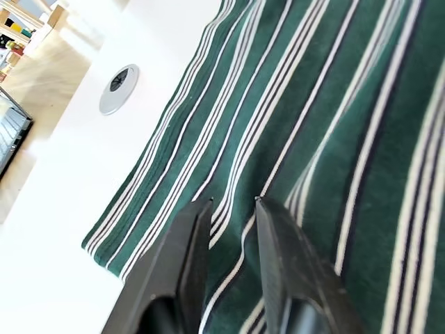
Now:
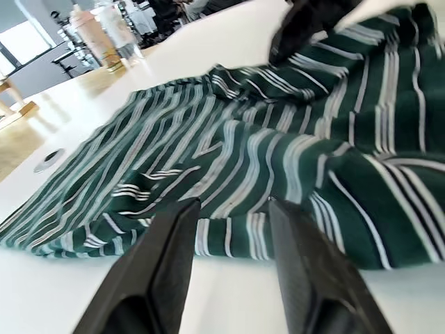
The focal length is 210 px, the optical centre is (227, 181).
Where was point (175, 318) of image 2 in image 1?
on the gripper
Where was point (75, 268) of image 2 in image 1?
out of view
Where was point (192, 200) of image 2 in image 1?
on the gripper
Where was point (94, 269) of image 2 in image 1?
out of view
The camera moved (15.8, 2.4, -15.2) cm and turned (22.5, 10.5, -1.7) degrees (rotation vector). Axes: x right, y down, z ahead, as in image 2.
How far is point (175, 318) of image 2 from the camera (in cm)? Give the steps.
In image 1: it moves with the camera, so can't triangulate
Estimated depth ≈ 6.7 cm
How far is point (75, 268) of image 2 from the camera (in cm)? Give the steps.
In image 1: out of view, so can't triangulate
Estimated depth ≈ 18.4 cm
